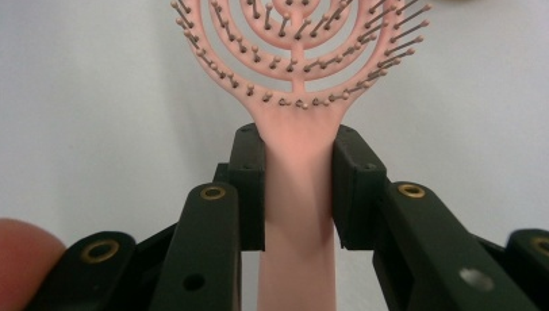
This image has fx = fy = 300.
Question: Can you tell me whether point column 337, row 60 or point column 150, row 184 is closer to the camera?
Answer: point column 337, row 60

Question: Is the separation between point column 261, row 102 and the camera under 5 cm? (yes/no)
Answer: no

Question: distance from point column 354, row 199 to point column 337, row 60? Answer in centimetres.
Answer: 4.0

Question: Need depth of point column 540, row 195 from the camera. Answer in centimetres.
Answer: 17.2

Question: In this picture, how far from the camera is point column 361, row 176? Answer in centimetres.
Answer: 7.6

